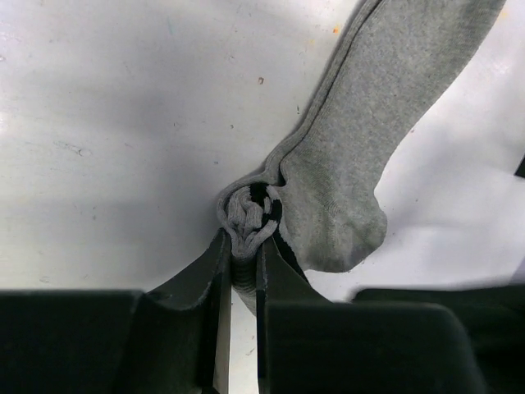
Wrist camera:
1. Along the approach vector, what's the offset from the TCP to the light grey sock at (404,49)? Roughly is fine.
3 in.
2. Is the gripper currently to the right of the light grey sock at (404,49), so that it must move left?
No.
